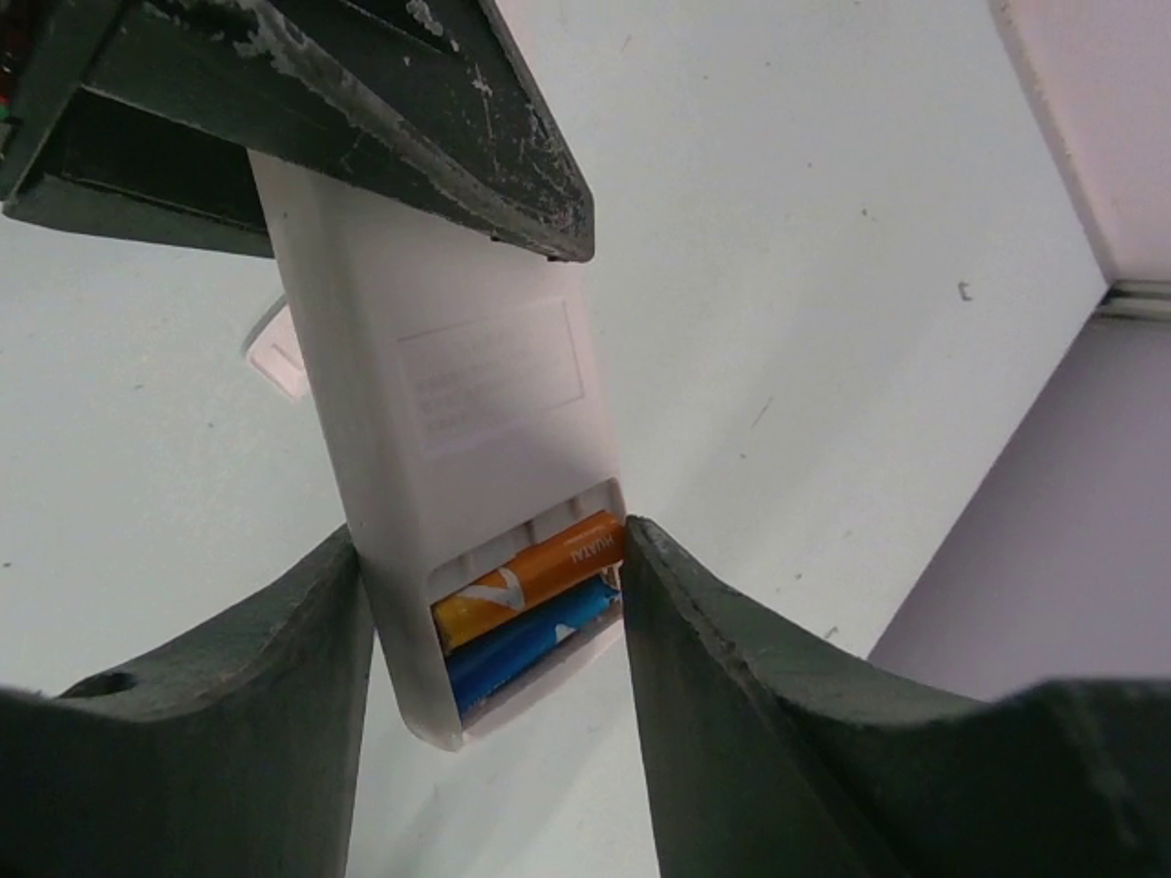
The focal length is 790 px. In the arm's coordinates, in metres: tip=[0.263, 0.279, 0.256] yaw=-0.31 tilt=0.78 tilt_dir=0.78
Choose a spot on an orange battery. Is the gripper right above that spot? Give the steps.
Orange battery: pixel (558, 562)
Where the gripper would land: (496, 532)
Offset right in the image ≈ 0.005 m
Offset up in the image ≈ -0.002 m
Image right, in the arm's axes = (cos(yaw), sin(yaw)) = (cos(-0.31), sin(-0.31)) = (0.952, -0.305)
Image up, in the arm's axes = (-sin(yaw), cos(yaw)) = (0.305, 0.952)
Move = offset right * image right + offset up * image up = 0.005 * (0.952, -0.305) + (-0.002) * (0.305, 0.952) = (0.004, -0.003) m
Goal = tip + move = (0.263, 0.279) + (0.004, -0.003) = (0.267, 0.276) m
Distance to move = sqrt(0.004^2 + (-0.003)^2) = 0.005 m
Lined up (within 0.02 m)? 0.005 < 0.02, so yes
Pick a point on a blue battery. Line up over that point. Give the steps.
Blue battery: pixel (511, 648)
Where the gripper would land: (496, 532)
Offset right in the image ≈ -0.006 m
Offset up in the image ≈ -0.014 m
Image right, in the arm's axes = (cos(yaw), sin(yaw)) = (cos(-0.31), sin(-0.31)) = (0.952, -0.305)
Image up, in the arm's axes = (-sin(yaw), cos(yaw)) = (0.305, 0.952)
Move = offset right * image right + offset up * image up = -0.006 * (0.952, -0.305) + (-0.014) * (0.305, 0.952) = (-0.010, -0.011) m
Goal = tip + move = (0.263, 0.279) + (-0.010, -0.011) = (0.253, 0.268) m
Distance to move = sqrt((-0.010)^2 + (-0.011)^2) = 0.015 m
Already lined up (within 0.02 m)? 0.015 < 0.02, so yes
